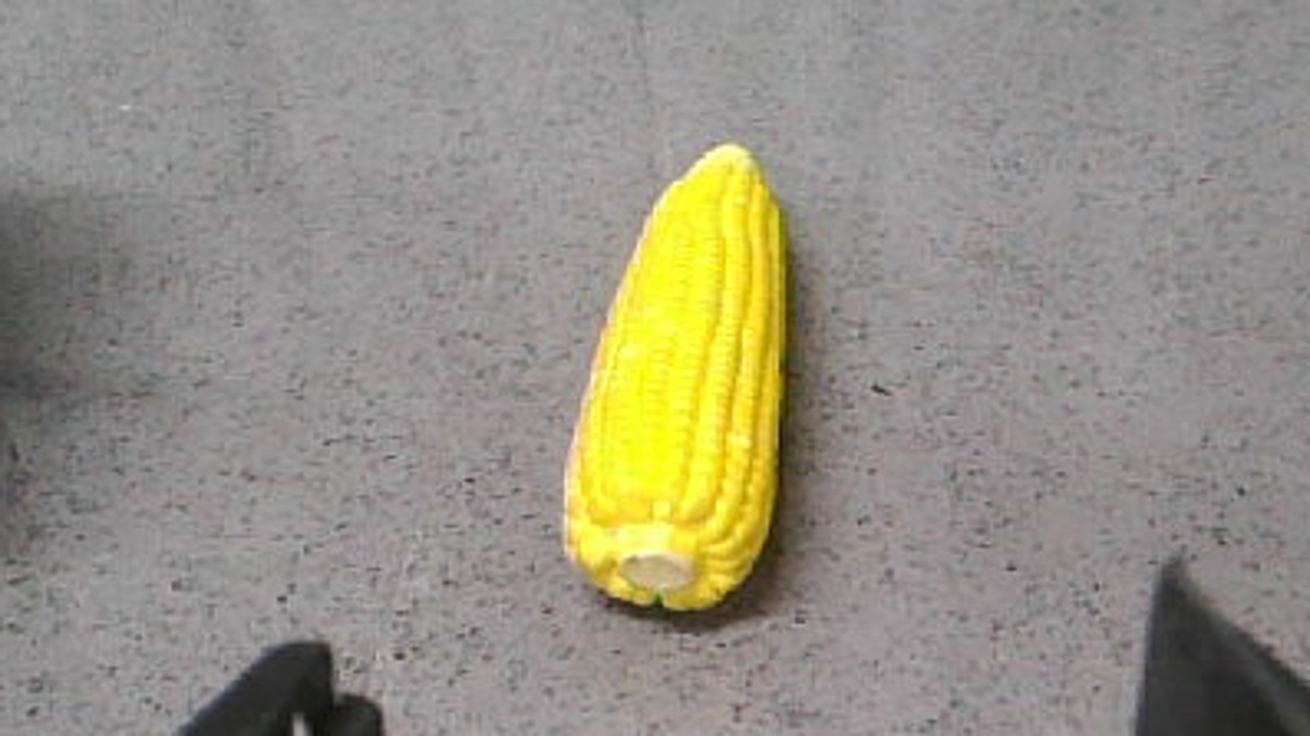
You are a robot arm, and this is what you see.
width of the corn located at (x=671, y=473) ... 1.9 inches
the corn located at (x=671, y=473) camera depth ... 14.9 inches
